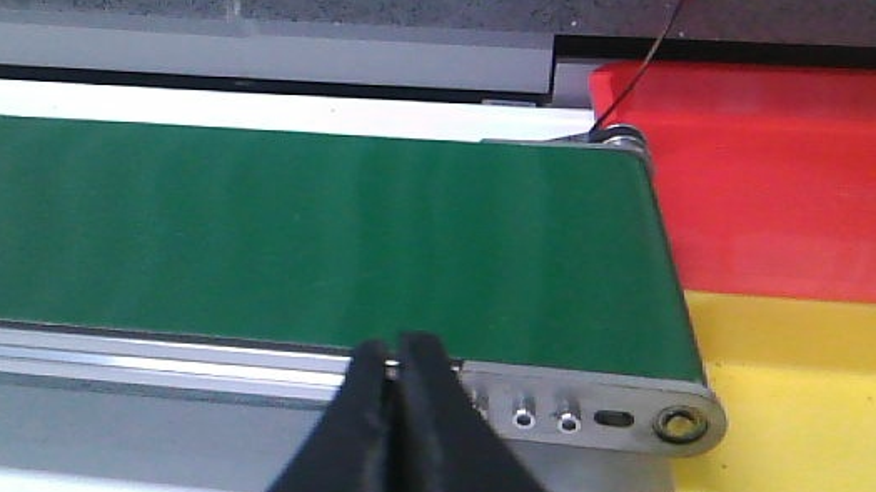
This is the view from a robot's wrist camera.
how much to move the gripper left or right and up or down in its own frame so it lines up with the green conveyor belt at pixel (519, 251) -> 1.8 inches right, 2.5 inches down
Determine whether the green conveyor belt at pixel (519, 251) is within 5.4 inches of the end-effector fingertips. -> no
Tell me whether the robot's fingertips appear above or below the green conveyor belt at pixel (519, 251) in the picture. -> below
